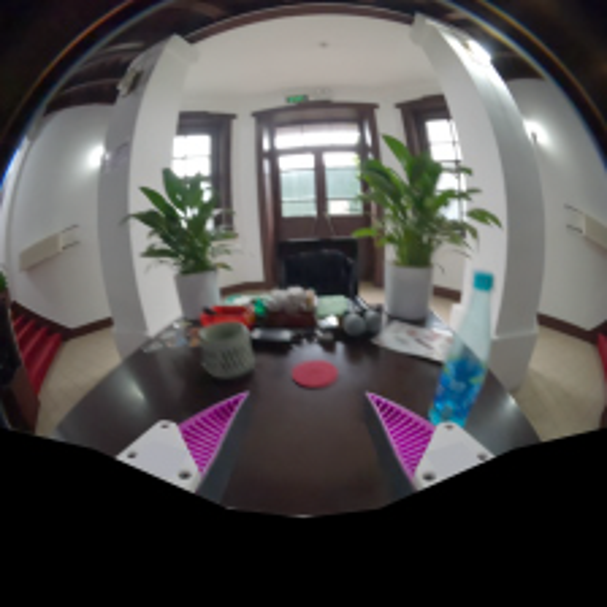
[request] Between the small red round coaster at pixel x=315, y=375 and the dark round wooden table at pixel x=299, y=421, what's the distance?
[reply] The Euclidean distance from the small red round coaster at pixel x=315, y=375 to the dark round wooden table at pixel x=299, y=421 measures 0.12 meters.
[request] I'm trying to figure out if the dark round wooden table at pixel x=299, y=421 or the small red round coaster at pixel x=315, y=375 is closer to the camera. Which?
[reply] Between the dark round wooden table at pixel x=299, y=421 and the small red round coaster at pixel x=315, y=375, the one that comes first in depth is the dark round wooden table.
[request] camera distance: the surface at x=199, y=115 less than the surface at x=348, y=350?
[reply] no
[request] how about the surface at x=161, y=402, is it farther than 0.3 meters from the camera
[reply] yes
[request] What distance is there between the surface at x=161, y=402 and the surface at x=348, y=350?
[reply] Taking depth into account, the surface at x=161, y=402 and the surface at x=348, y=350 are 0.41 meters apart.
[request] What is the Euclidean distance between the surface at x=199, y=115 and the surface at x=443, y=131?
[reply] The straight-line distance between the surface at x=199, y=115 and the surface at x=443, y=131 is 3.49 meters.
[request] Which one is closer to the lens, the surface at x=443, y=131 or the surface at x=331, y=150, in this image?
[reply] In this photo, of the surface at x=443, y=131 and the surface at x=331, y=150, the one closer to the camera is the surface at x=443, y=131.
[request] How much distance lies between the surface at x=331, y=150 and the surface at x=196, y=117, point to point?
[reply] The surface at x=331, y=150 and the surface at x=196, y=117 sit about 2.14 meters from each other.
